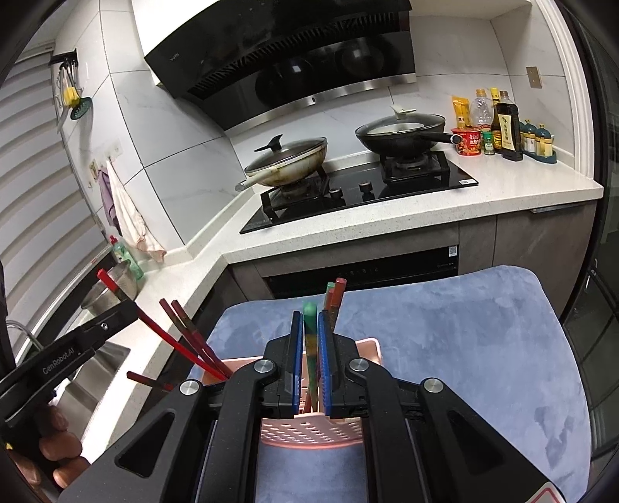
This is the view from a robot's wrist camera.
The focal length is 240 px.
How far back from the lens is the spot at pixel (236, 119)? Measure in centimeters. Roughly 90.1 cm
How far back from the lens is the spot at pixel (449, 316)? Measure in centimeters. Roughly 33.3 cm
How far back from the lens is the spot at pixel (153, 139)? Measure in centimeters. Roughly 60.1 cm
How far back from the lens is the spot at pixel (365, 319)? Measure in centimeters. Roughly 39.6 cm
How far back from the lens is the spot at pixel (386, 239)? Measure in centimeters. Roughly 58.7 cm
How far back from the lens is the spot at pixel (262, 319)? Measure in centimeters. Roughly 48.7 cm
